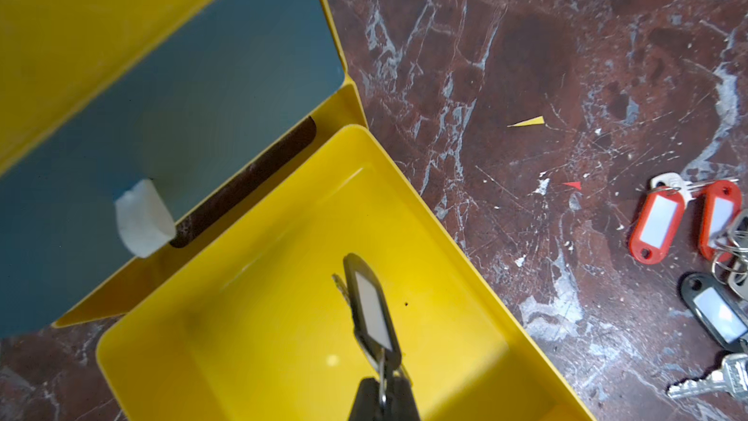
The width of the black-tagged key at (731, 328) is 2.3cm.
